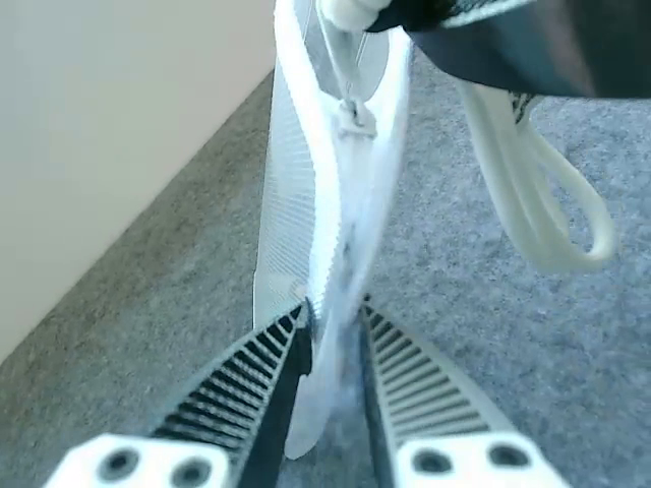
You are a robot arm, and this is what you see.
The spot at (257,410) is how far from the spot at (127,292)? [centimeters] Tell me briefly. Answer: Roughly 34.1 centimeters in a straight line.
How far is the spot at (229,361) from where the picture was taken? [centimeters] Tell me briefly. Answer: Maybe 10.5 centimeters.
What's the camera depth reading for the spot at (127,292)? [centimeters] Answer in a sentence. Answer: The camera is 39.6 centimeters from the spot at (127,292).
